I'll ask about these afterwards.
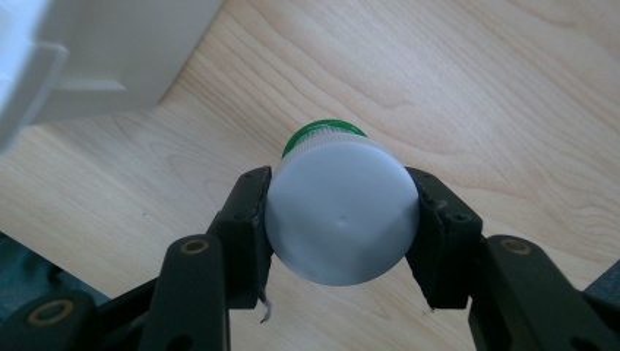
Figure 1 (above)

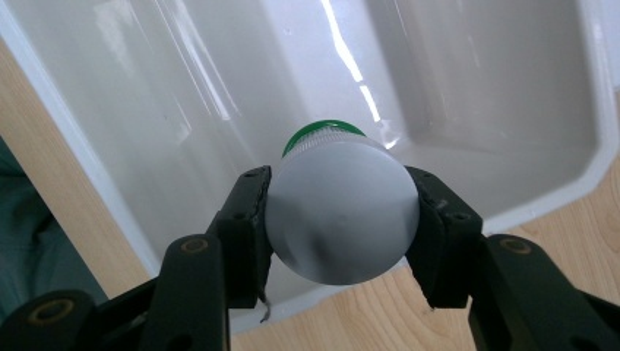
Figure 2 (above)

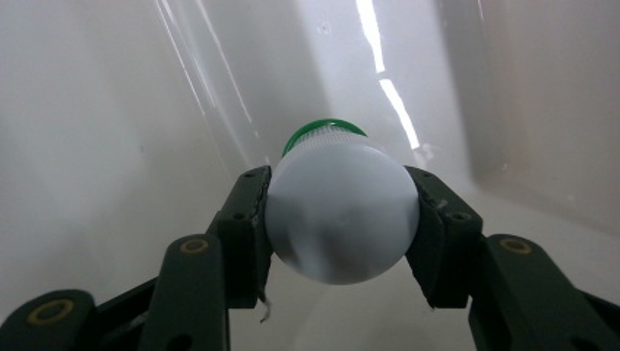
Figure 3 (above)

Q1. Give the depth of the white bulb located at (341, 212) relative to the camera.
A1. 0.083 meters.

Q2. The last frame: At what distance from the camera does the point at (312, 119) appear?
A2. 0.170 meters.

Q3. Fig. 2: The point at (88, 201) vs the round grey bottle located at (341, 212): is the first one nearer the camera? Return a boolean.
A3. False

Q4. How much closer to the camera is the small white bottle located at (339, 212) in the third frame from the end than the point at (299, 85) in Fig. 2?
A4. 0.143 meters.

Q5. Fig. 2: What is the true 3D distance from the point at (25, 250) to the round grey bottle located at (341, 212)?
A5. 0.436 meters.

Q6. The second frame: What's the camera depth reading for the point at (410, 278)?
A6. 0.267 meters.

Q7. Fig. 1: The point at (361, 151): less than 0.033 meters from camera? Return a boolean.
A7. False

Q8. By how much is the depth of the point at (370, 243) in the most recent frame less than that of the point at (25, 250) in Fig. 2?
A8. 0.274 meters.

